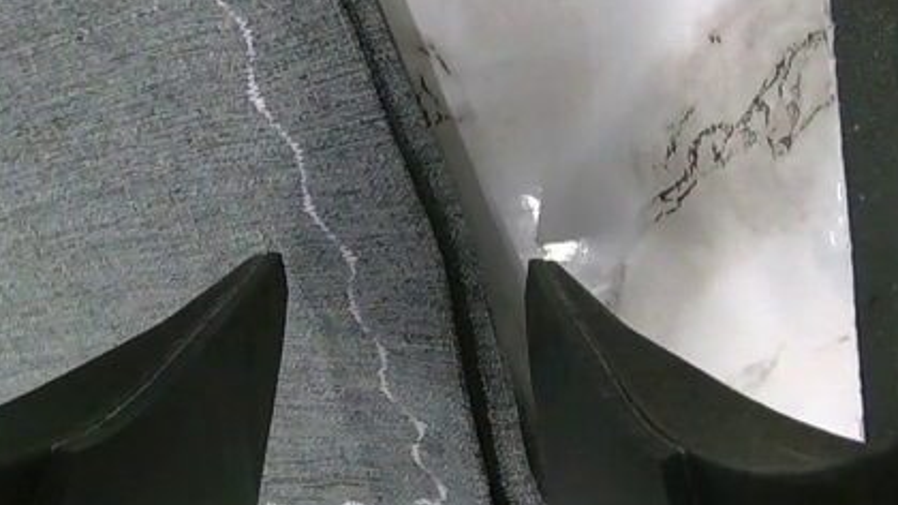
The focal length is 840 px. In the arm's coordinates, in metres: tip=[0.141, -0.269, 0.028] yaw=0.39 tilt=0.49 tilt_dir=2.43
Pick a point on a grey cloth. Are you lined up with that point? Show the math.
Grey cloth: pixel (69, 54)
Where the gripper would land: (407, 259)
Gap right in the image ≈ -0.066 m
Gap up in the image ≈ 0.034 m
Image right, in the arm's axes = (cos(yaw), sin(yaw)) = (cos(0.39), sin(0.39)) = (0.925, 0.380)
Image up, in the arm's axes = (-sin(yaw), cos(yaw)) = (-0.380, 0.925)
Move = gap right × image right + gap up × image up = -0.066 × (0.925, 0.380) + 0.034 × (-0.380, 0.925) = (-0.074, 0.006) m
New position = tip + move = (0.141, -0.269) + (-0.074, 0.006) = (0.067, -0.263) m
Distance to move = √((-0.074)² + 0.006²) = 0.074 m
Lined up (within 0.02 m)? 0.074 ≥ 0.02, so no
